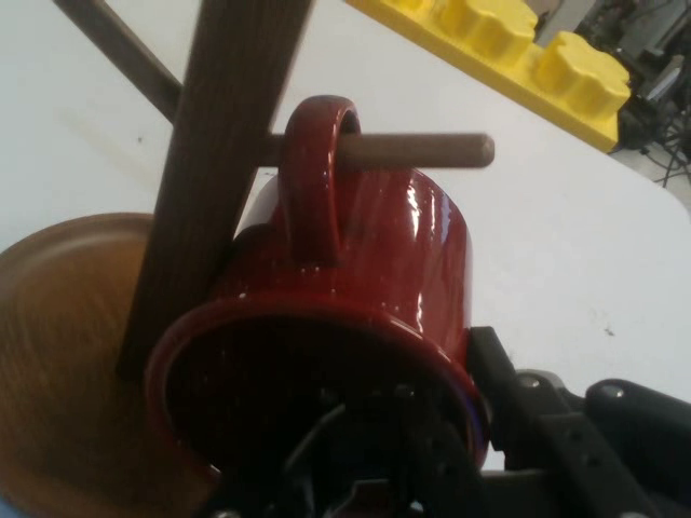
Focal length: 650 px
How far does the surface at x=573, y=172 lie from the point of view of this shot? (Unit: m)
0.556 m.
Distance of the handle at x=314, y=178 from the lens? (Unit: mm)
136 mm.
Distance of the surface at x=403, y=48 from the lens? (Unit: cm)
57.0 cm.
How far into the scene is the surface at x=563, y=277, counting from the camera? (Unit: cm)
45.1 cm.
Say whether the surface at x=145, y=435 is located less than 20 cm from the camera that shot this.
No.
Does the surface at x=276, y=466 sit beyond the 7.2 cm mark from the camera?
Yes.
